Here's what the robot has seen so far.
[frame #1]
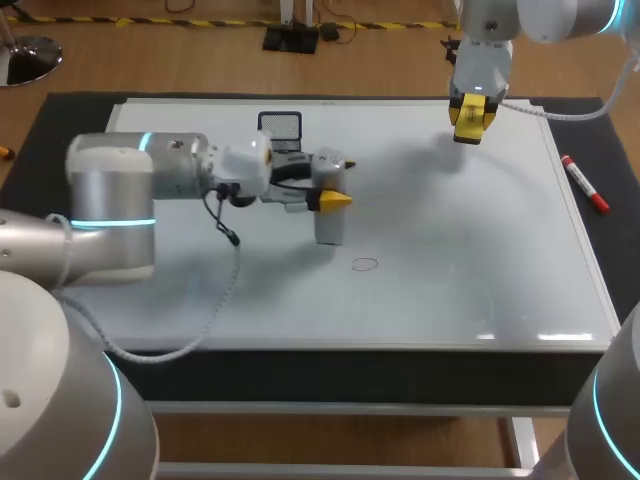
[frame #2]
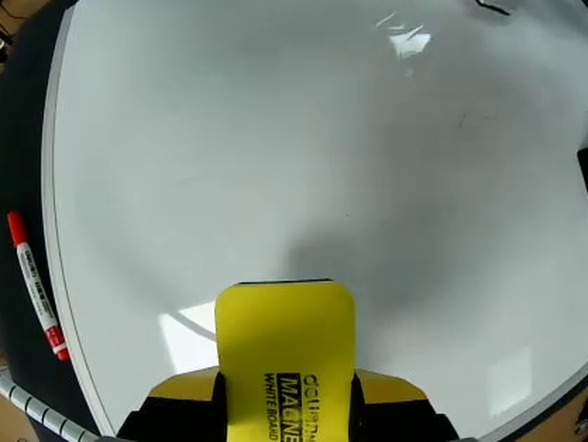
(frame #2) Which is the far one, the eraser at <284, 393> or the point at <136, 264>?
The point at <136, 264>

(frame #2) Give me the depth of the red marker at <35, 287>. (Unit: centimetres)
~17.7cm

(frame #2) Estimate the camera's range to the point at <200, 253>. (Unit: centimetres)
~18.2cm

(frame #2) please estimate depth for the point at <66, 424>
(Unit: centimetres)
~16.4cm

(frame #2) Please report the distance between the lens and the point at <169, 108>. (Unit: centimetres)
~19.6cm

